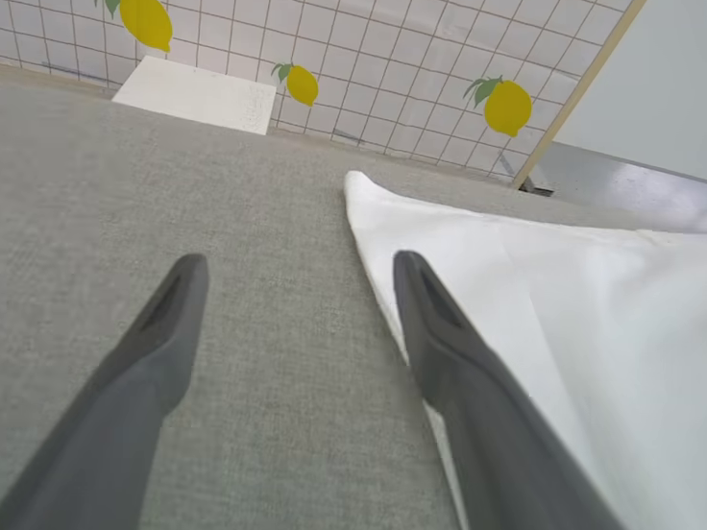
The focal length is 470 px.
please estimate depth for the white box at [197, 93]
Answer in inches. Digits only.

26.0

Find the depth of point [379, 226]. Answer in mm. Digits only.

234

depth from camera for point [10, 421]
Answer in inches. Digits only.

5.1

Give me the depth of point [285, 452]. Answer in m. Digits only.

0.152

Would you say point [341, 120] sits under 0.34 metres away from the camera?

Nope

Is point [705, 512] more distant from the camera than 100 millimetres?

Yep

